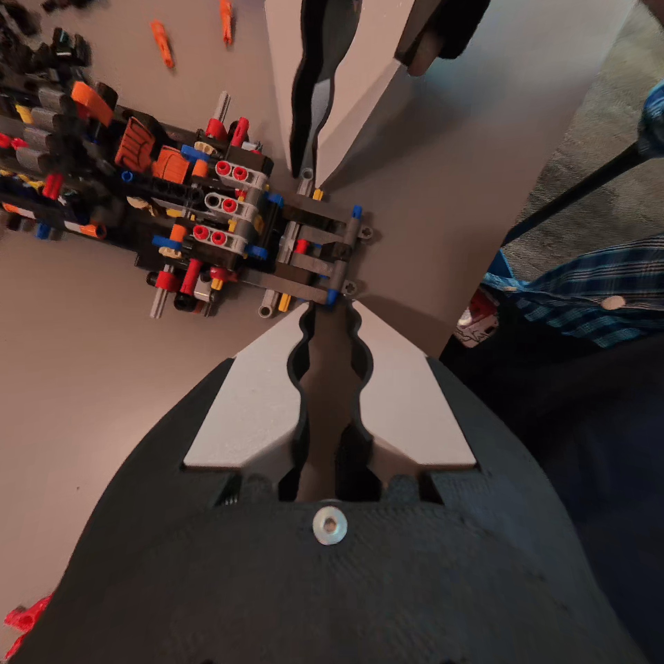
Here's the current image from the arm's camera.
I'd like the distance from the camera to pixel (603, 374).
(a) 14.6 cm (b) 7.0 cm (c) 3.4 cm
a

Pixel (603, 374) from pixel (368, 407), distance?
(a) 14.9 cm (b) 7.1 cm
a

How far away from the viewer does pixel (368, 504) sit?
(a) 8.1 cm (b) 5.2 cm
b

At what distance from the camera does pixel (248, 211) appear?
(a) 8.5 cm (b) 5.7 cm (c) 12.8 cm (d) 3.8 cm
c

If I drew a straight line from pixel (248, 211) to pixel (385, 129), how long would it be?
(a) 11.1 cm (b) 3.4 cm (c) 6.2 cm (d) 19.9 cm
a

